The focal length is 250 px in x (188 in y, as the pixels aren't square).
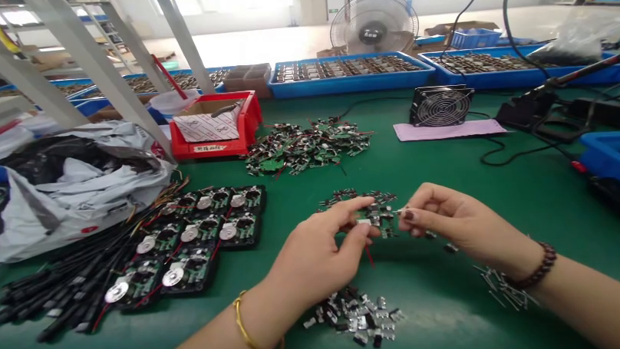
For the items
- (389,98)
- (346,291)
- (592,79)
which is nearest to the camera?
(346,291)

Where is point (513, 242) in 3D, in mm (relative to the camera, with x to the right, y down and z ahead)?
(182, 79, 236)

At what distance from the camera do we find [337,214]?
10.28 inches

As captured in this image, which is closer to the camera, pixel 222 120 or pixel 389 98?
pixel 222 120

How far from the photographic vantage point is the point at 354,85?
0.77m

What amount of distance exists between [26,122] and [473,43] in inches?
159.08

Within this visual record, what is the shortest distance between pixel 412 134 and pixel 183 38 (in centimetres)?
64.9

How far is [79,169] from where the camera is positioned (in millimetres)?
418

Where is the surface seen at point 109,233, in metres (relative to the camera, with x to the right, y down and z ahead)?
(-0.312, 0.119, 0.415)

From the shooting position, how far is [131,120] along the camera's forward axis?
0.43m

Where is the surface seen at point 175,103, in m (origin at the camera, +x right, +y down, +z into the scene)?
(-0.375, -0.262, 0.659)

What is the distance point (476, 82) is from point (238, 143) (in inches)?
29.82

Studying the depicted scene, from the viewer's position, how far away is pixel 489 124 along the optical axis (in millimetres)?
555

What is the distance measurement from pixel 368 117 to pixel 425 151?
0.24 meters

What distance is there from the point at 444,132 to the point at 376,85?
1.173 feet

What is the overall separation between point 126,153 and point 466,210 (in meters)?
0.49

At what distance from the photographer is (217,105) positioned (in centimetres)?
58.9

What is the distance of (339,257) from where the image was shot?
0.790ft

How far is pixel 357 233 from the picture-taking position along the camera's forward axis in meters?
0.27

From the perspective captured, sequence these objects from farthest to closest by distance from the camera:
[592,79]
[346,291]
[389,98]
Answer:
[389,98] > [592,79] > [346,291]

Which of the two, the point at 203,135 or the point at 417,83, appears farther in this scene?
the point at 417,83

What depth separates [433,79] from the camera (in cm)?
77.9

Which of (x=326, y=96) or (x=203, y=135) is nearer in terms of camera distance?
(x=203, y=135)
